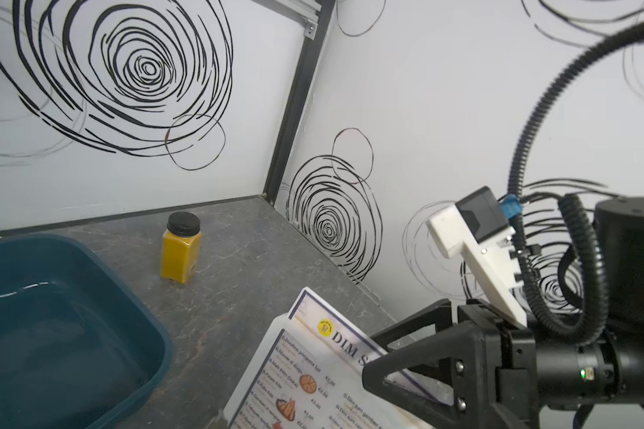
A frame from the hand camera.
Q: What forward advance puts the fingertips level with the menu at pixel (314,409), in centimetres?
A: 9.6 cm
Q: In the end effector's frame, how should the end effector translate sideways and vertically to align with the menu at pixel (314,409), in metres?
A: left: 0.033 m / down: 0.136 m
